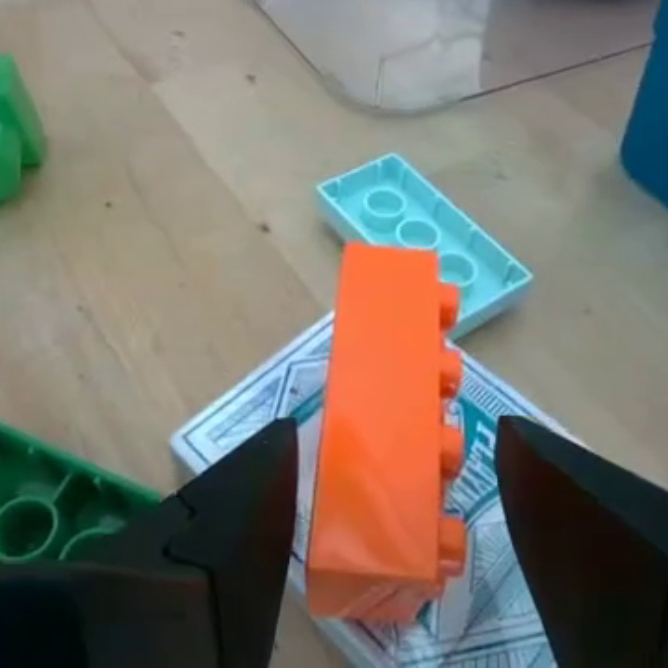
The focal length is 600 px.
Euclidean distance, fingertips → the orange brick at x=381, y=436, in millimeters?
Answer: The orange brick at x=381, y=436 lies roughly 14 mm from the fingertips.
